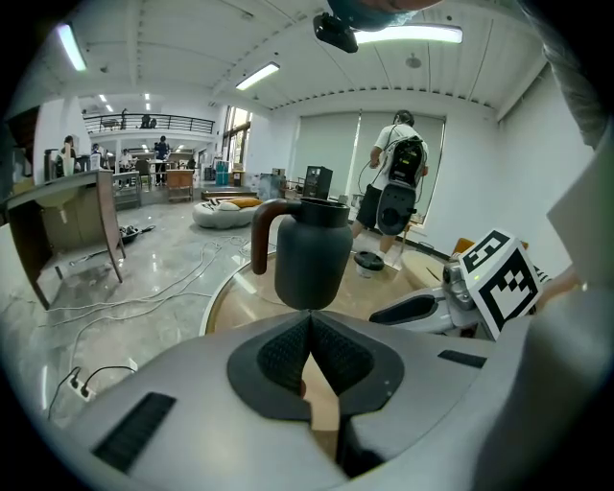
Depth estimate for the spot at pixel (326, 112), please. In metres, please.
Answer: The spot at pixel (326, 112) has a depth from the camera of 2.84m.
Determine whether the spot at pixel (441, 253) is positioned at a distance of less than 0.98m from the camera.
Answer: No
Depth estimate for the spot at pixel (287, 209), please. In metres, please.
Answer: The spot at pixel (287, 209) lies at roughly 0.19m from the camera.
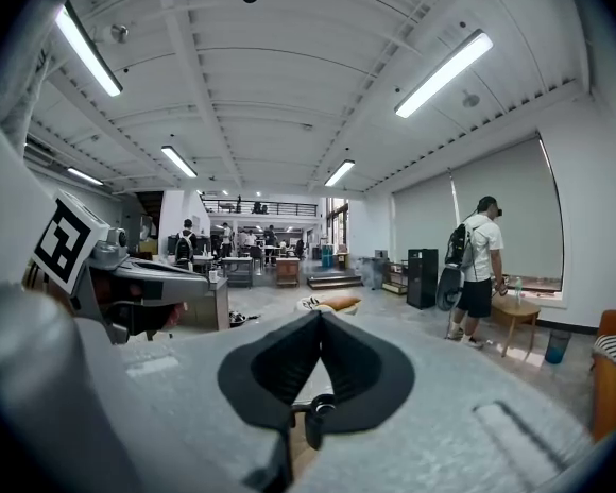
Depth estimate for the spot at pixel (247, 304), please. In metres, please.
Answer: The spot at pixel (247, 304) has a depth from the camera of 2.93m.
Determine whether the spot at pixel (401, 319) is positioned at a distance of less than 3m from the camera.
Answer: Yes
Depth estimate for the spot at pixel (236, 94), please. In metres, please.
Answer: The spot at pixel (236, 94) lies at roughly 1.36m from the camera.
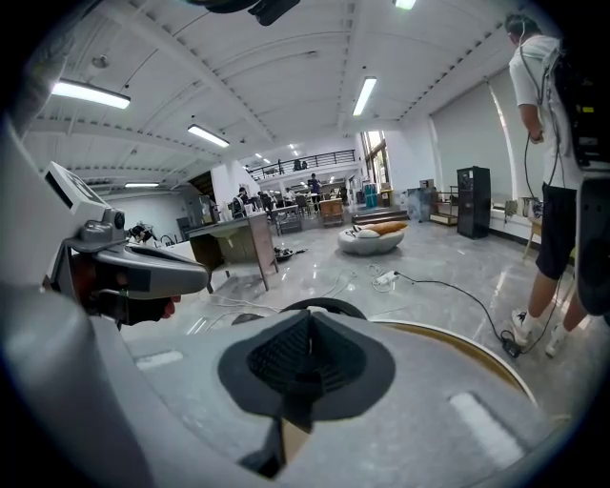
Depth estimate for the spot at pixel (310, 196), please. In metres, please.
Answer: The spot at pixel (310, 196) has a depth from the camera of 5.27m.
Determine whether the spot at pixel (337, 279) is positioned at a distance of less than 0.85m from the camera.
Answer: No
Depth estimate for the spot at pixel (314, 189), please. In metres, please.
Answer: The spot at pixel (314, 189) lies at roughly 5.64m from the camera.
